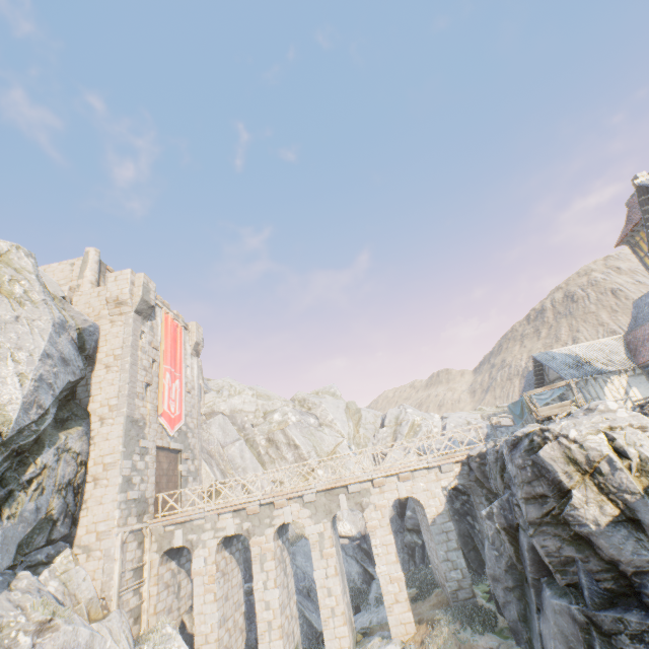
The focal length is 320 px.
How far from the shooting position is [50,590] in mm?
12102

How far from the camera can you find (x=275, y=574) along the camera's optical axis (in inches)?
624

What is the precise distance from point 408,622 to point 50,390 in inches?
727

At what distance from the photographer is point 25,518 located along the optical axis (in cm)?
1127

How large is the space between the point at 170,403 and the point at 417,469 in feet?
52.9

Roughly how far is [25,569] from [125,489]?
4184 millimetres

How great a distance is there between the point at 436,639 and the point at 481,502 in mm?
6261

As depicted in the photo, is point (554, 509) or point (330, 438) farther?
point (330, 438)

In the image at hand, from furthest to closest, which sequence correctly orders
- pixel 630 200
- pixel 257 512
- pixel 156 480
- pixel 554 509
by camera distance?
pixel 630 200, pixel 156 480, pixel 257 512, pixel 554 509

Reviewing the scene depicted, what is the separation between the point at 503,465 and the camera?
42.6ft

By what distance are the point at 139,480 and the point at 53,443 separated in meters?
5.24

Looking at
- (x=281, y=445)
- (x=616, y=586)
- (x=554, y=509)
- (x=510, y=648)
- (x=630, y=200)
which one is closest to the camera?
(x=616, y=586)

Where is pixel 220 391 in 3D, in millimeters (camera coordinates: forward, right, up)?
(35969, -11521, -7475)

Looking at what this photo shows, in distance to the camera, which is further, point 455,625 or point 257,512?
point 257,512

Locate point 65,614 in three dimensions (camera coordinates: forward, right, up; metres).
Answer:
(10.70, -8.55, -9.55)

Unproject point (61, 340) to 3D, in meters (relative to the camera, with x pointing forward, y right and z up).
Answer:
(14.89, -12.08, -0.72)

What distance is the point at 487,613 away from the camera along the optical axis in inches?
545

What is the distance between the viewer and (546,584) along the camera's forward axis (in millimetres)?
10188

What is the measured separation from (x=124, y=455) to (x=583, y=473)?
1933cm

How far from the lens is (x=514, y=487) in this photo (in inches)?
476

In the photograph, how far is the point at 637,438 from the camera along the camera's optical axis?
27.9ft

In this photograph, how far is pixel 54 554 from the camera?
542 inches

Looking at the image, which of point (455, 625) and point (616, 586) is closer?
point (616, 586)
